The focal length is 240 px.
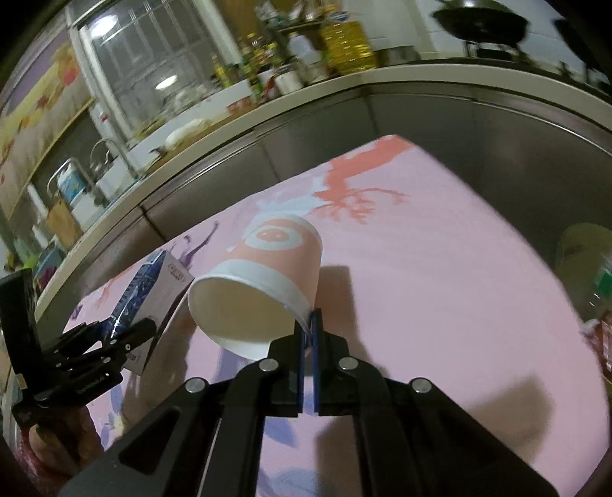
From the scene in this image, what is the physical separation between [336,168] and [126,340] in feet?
1.109

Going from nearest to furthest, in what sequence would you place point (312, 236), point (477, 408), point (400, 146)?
point (477, 408) < point (312, 236) < point (400, 146)

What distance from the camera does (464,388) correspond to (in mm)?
99

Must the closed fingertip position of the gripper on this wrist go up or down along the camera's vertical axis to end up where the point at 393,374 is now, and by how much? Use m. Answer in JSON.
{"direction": "down", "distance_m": 0.032}

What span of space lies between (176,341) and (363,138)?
746mm

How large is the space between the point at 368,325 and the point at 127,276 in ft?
1.689

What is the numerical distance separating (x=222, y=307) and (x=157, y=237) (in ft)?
1.956

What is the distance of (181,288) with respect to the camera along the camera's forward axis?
0.214 m

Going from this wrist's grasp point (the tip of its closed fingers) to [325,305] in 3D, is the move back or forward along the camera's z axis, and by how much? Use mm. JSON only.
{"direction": "forward", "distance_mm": 50}

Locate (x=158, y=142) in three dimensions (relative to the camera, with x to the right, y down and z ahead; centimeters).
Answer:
(-67.7, -54.1, 79.9)

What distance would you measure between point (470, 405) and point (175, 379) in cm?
23.9

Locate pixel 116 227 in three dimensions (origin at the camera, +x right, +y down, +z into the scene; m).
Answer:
(-0.558, -0.099, 0.507)

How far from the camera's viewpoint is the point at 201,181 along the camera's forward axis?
56.7 cm

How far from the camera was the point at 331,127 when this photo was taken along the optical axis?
2.047 feet

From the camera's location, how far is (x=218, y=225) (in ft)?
1.177

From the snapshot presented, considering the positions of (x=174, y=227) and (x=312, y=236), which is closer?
(x=312, y=236)

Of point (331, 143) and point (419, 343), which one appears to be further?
point (331, 143)

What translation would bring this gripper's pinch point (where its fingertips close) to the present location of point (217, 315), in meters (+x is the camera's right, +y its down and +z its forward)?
(-0.059, -0.002, 0.010)

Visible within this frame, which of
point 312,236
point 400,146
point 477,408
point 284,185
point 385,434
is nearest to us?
point 385,434

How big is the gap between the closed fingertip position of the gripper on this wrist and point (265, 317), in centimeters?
3.8

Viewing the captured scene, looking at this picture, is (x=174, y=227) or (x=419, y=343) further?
(x=174, y=227)

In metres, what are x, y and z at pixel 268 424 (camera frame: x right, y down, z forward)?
(-0.027, 0.109, 0.129)

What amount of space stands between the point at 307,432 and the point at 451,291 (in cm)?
13.4

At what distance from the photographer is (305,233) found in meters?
0.156

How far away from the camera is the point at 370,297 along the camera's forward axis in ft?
0.552

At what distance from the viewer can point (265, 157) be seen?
23.79 inches

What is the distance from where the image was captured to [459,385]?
0.102 meters
